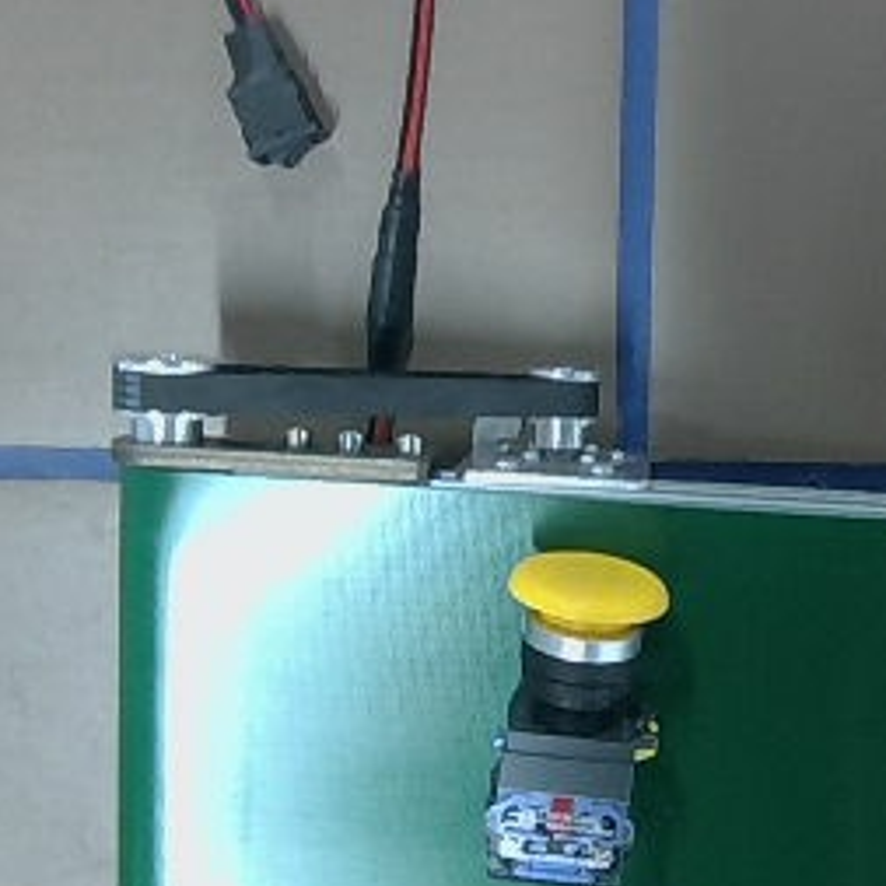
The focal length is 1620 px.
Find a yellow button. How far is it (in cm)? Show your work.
Position in the image: (583, 593)
Endpoints: (508, 583), (668, 606)
Apparent span = sqrt((668 - 508)**2 + (606 - 583)**2) = 162 px
Real span ~ 4.0 cm
Depth = focal length * real span / apparent span = 1620 * 4.0 / 162 = 40.0 cm
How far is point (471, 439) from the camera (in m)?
0.432
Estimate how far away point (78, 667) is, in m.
0.490
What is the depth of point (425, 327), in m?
0.471
